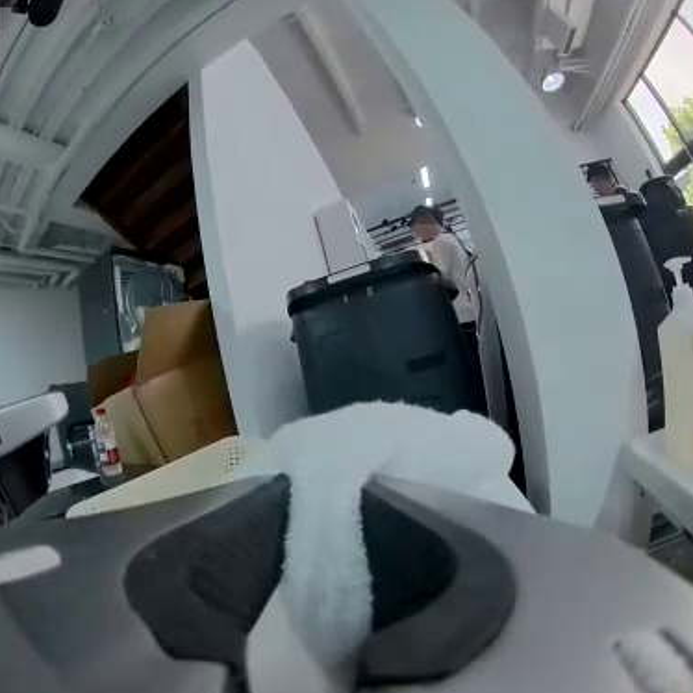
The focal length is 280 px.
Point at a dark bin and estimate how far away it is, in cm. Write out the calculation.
Pixel: (378, 334)
Edges: (300, 359), (458, 326)
Span in pixels = √((458 - 300)² + (359 - 326)²) = 161 px
Physical span ≈ 52.1 cm
Distance = focal length × physical span / span in pixels = 280 × 52.1 / 161 = 90.6 cm
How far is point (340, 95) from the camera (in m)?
4.832
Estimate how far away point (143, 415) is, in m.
0.809
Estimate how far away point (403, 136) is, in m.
5.243
